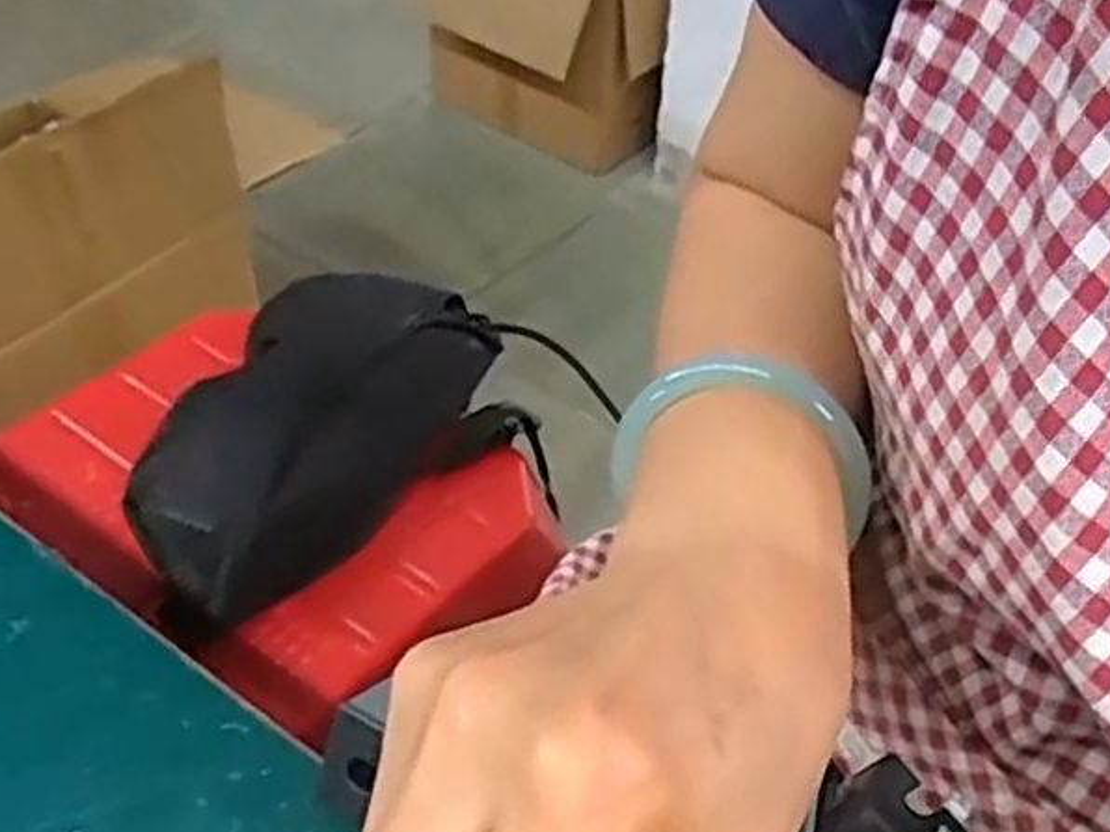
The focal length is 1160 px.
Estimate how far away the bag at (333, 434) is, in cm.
64.7
